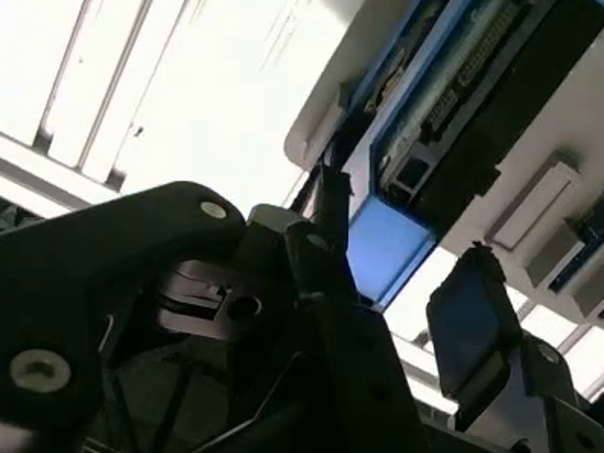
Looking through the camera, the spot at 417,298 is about 35.3 cm away.
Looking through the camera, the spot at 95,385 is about 6.6 cm away.
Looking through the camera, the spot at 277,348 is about 9.8 cm away.
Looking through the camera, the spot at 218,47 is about 30.1 cm away.
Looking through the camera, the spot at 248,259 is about 10.9 cm away.
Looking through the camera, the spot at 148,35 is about 30.2 cm away.
